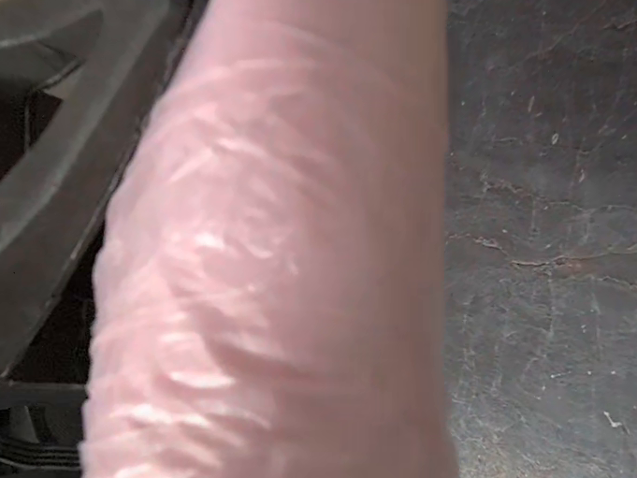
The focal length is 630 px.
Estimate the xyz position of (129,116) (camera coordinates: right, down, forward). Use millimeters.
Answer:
(-26, -16, 87)

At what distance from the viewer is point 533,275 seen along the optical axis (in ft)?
1.018

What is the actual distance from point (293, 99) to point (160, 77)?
2.1cm

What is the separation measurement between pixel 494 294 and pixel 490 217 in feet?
0.120

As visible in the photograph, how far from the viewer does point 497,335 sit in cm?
31.7

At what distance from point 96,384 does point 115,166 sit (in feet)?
0.097

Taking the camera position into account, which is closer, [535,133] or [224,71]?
[224,71]

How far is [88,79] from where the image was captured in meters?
0.089

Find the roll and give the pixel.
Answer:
[257,346]

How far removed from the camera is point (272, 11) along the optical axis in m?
0.079

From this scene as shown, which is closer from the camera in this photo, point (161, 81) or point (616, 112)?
point (161, 81)

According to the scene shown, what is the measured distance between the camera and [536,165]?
319 mm

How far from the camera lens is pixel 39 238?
95mm

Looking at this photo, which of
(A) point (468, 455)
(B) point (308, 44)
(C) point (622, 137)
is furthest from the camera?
(A) point (468, 455)

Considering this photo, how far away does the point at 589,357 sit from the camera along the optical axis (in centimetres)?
28.7

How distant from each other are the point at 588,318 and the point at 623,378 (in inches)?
1.10

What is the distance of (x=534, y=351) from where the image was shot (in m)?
0.304

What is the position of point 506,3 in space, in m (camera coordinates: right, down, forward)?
(0.094, -0.111, 0.345)
